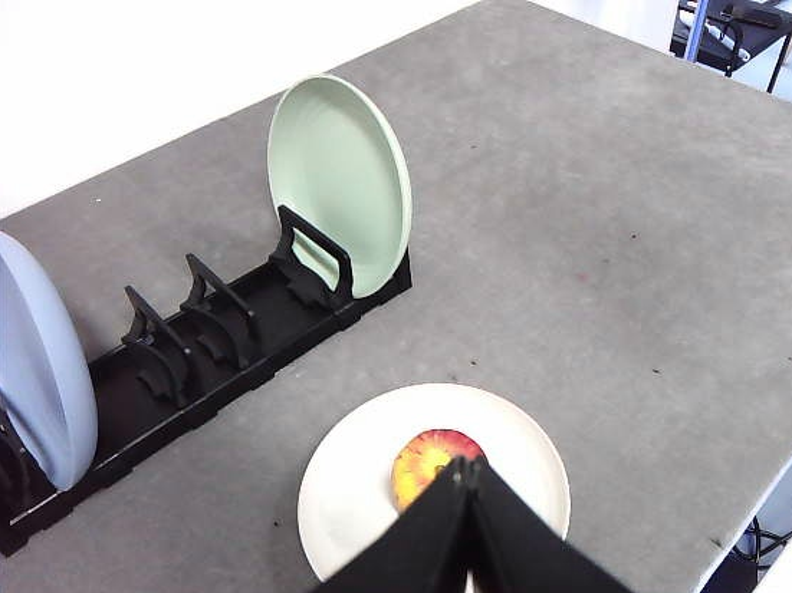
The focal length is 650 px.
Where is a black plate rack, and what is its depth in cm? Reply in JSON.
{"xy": [180, 366], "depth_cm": 57.5}
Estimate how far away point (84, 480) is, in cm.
50.4
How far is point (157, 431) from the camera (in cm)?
53.5
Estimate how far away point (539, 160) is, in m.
0.808
